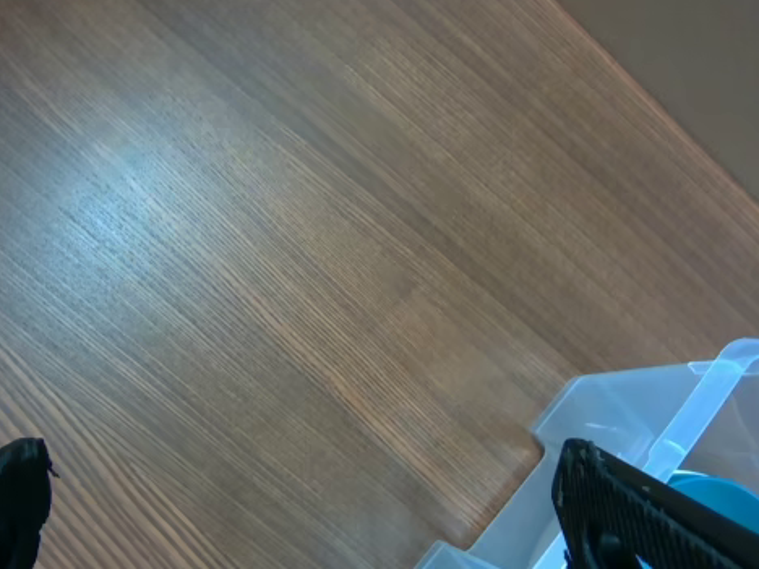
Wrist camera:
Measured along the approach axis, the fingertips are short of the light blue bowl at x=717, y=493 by 16 centimeters.
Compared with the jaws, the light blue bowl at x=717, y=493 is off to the right.
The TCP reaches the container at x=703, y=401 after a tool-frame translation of 20 centimeters to the right, 10 centimeters down and 14 centimeters forward.
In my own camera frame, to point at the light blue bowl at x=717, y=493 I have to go down.
